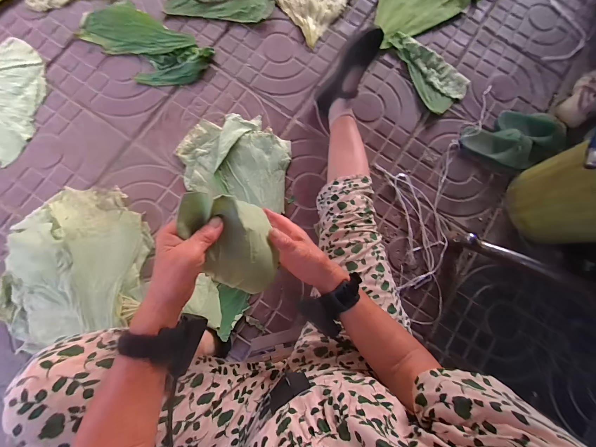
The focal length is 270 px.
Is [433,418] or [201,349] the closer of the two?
[433,418]

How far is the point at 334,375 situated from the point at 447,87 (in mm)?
855

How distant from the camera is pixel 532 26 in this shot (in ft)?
2.811

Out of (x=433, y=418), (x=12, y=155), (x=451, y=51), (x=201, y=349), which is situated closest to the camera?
(x=433, y=418)

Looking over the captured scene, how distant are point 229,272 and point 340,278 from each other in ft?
0.539

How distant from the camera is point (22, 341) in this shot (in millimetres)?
608

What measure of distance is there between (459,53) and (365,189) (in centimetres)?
62.3

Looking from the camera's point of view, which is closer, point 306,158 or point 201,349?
point 201,349

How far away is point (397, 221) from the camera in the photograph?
2.417 feet

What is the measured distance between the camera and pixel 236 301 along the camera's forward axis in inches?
25.91

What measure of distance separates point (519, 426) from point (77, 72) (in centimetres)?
107.9

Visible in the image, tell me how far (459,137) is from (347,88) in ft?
1.206

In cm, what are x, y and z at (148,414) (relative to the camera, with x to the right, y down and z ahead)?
(-15.0, 19.2, 27.3)

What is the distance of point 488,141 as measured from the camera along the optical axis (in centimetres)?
75.3

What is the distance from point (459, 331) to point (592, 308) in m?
0.327

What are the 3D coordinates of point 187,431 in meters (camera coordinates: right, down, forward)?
(-0.138, 0.259, 0.339)

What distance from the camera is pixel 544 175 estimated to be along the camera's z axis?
596mm

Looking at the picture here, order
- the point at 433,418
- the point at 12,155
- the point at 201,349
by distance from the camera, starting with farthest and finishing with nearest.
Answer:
the point at 12,155 → the point at 201,349 → the point at 433,418

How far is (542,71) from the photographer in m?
0.808

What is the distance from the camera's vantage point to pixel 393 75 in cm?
80.5

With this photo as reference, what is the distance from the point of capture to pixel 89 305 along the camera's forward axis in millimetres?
556

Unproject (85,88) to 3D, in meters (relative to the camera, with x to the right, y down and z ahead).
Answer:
(-0.561, -0.356, 0.720)
